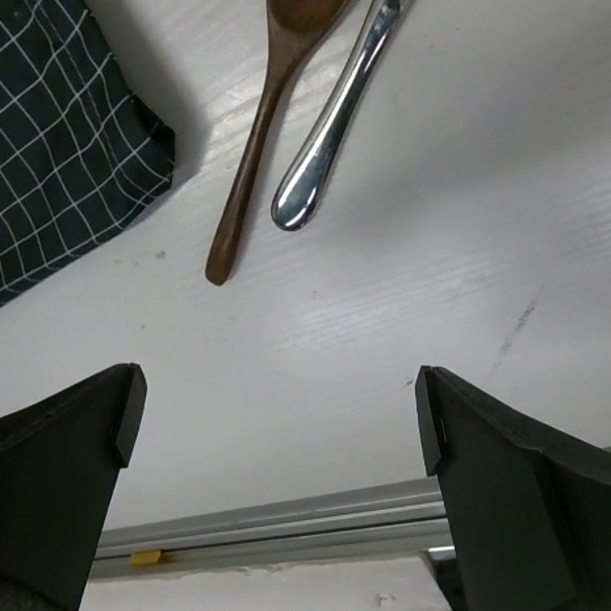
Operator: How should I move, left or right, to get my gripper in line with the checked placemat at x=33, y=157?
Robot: Should be left.
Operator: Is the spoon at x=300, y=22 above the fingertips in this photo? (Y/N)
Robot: Y.
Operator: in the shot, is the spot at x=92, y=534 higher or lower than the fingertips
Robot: In the shot, the spot at x=92, y=534 appears lower than the fingertips.
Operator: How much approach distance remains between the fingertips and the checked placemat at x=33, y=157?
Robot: It's 121 millimeters.
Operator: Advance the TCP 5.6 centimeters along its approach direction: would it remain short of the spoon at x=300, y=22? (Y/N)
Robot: Y.
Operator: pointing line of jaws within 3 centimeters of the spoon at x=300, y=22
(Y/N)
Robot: N.
